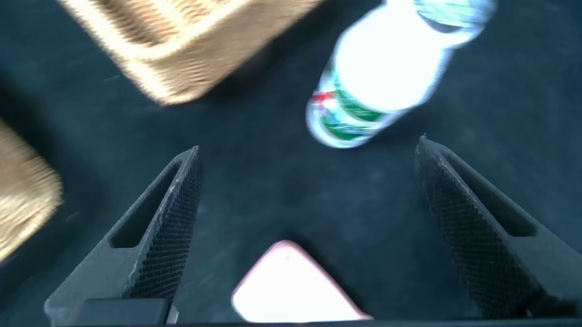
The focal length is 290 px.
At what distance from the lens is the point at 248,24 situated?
0.21m

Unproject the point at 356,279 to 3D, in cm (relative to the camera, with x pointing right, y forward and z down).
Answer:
(5.4, 21.9, 8.8)

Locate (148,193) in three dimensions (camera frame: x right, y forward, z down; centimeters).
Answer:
(-4.2, 9.1, 0.9)

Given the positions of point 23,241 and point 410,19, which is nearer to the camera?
point 410,19

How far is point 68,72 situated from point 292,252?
0.717ft

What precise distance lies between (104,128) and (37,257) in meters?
0.10

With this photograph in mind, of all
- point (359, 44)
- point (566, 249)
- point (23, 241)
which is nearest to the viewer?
point (566, 249)

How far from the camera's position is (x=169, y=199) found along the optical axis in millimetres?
88

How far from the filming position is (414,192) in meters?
0.24

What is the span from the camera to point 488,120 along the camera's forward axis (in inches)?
10.17

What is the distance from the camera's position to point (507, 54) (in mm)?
274

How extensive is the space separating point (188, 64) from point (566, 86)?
1.111ft

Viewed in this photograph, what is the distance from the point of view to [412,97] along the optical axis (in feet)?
0.50

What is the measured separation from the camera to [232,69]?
24.0 centimetres

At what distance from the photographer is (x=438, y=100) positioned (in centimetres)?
25.7

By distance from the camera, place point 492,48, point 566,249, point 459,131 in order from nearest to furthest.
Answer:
point 566,249 → point 459,131 → point 492,48

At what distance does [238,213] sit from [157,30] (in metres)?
0.16

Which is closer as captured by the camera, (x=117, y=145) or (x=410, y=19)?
(x=410, y=19)

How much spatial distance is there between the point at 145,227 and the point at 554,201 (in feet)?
1.05

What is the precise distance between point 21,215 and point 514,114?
390 millimetres

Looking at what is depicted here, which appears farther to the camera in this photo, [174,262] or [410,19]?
[410,19]

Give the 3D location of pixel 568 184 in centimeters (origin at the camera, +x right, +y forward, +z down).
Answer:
(24.8, 25.5, 2.0)

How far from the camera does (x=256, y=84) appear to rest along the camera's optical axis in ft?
0.79
